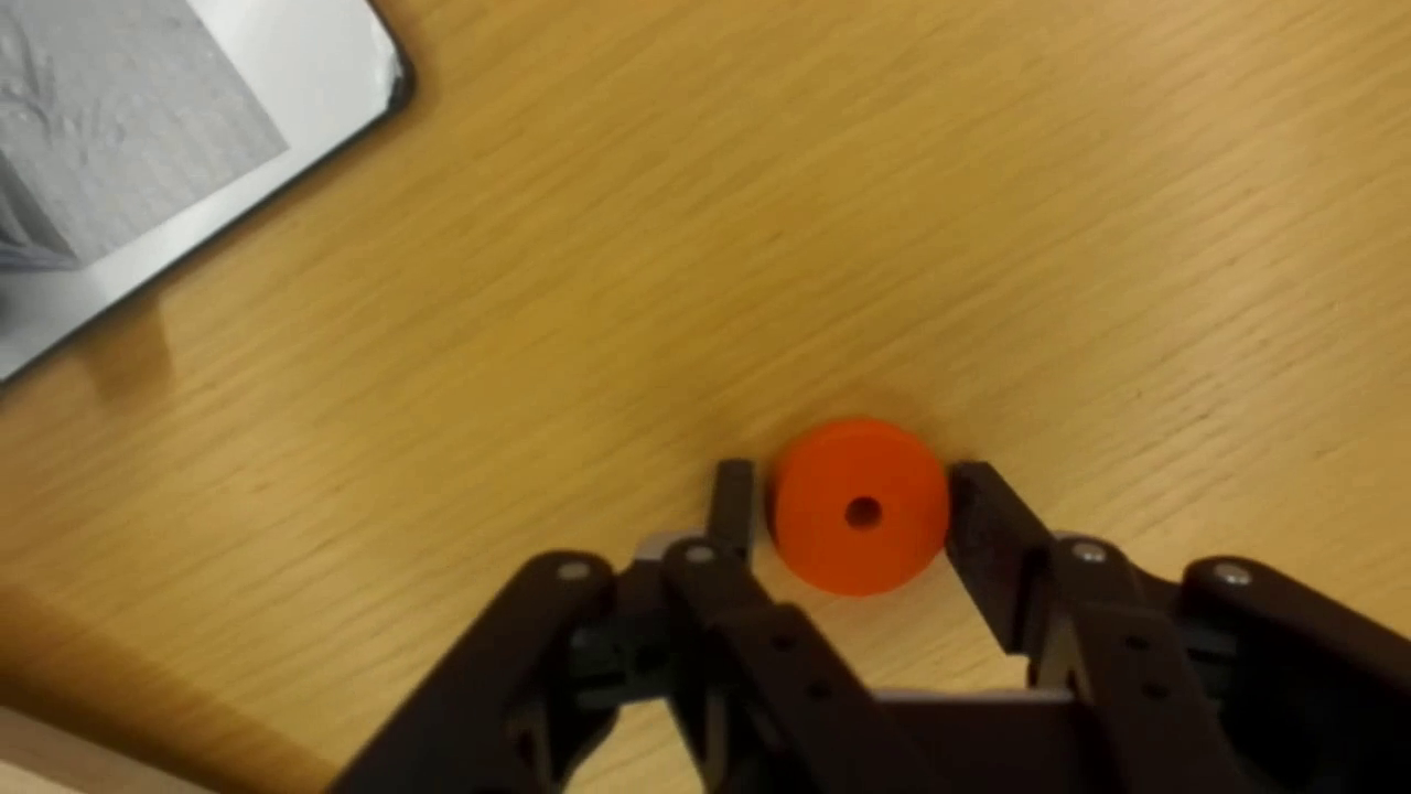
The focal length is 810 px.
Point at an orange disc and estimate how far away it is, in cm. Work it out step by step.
Pixel: (857, 486)
Endpoints: (858, 417), (858, 597)
Size in pixels = 597 − 417 = 180 px
Physical size ≈ 3.5 cm
Depth = focal length × physical size ÷ size in pixels = 810 × 3.5 ÷ 180 = 15.8 cm
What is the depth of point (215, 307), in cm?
15.1
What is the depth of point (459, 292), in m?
0.15
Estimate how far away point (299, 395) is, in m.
0.16
